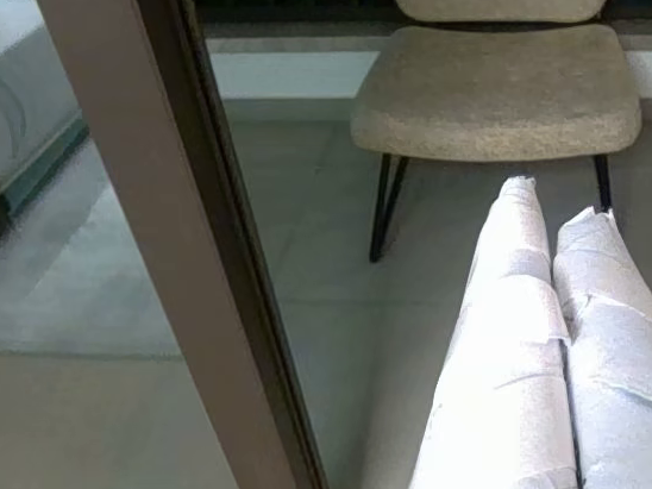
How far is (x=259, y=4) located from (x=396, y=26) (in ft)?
1.471

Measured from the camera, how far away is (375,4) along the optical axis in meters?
2.432

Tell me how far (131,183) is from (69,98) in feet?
0.295

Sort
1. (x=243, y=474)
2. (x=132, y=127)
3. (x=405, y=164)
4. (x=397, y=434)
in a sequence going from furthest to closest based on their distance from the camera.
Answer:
(x=405, y=164), (x=397, y=434), (x=243, y=474), (x=132, y=127)

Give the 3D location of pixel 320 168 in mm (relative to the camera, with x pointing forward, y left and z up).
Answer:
(2289, 5, 213)

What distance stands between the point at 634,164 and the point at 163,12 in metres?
1.660

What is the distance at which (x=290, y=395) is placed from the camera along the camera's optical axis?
1.038 metres

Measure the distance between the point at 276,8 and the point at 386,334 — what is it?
1216mm

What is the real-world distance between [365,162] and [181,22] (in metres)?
1.557

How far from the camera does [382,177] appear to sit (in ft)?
6.575

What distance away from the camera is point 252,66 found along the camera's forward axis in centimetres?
254.6

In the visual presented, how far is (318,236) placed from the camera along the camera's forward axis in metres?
2.066

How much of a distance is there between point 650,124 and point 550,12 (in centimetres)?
46.7

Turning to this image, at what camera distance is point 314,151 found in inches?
92.65

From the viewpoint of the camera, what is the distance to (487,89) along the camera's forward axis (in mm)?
1761

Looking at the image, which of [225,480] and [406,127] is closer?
[225,480]

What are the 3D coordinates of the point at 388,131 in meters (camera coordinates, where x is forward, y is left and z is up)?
(1.730, -0.142, 0.244)

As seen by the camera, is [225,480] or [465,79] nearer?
[225,480]

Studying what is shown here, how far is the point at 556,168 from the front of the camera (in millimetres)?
2081

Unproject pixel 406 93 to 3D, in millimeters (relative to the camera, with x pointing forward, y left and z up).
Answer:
(1794, -187, 341)

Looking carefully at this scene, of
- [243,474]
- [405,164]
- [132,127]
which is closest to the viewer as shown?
[132,127]

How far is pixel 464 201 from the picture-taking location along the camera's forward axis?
6.796ft

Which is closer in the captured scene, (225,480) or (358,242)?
(225,480)
